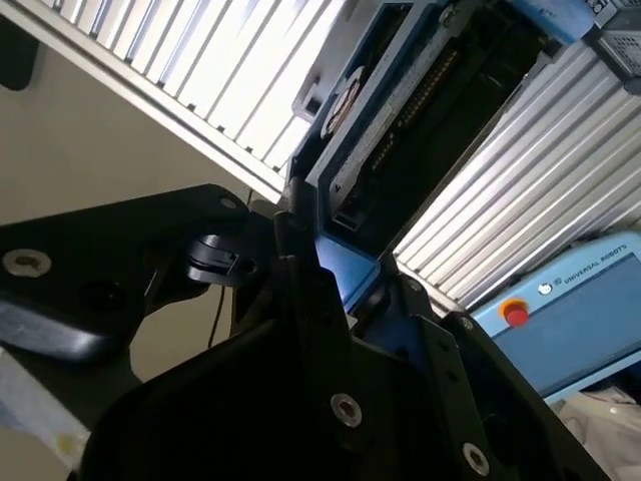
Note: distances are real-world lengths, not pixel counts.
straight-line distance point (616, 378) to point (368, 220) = 1059 millimeters
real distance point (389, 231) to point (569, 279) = 486 millimeters
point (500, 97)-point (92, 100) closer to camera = point (500, 97)
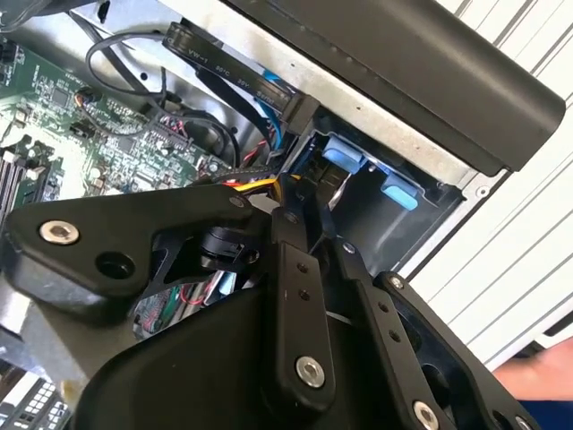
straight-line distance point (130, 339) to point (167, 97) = 245 millimeters
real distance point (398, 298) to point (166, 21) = 174 millimeters
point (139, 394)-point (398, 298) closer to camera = point (139, 394)
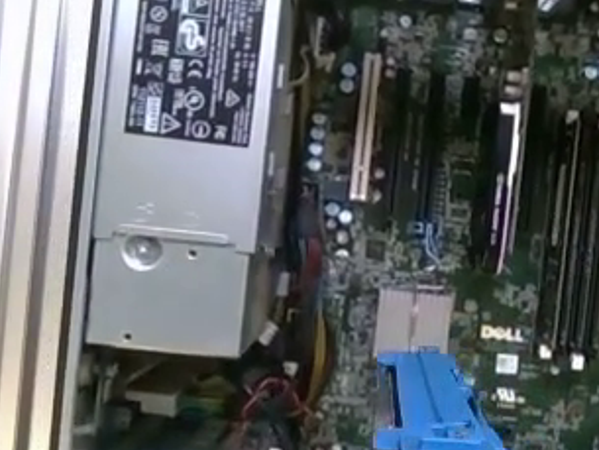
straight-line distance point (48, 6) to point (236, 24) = 228 millimeters
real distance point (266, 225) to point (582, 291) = 218 millimeters
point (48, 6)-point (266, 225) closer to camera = point (266, 225)
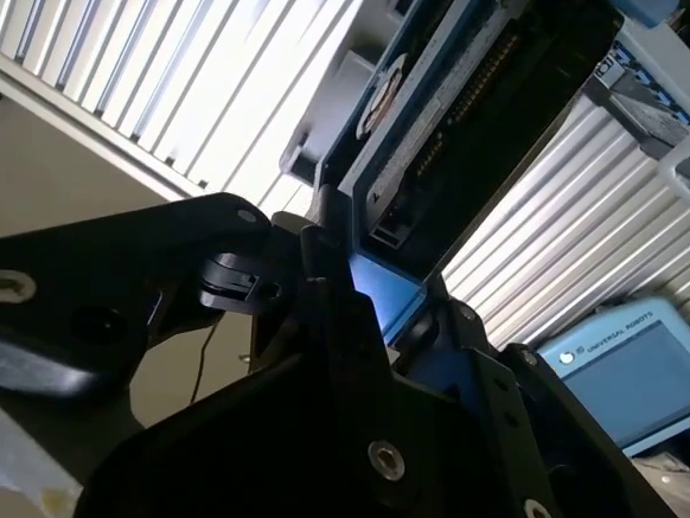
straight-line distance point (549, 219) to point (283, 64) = 315 millimeters
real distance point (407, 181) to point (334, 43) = 350 millimeters
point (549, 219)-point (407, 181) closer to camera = point (407, 181)
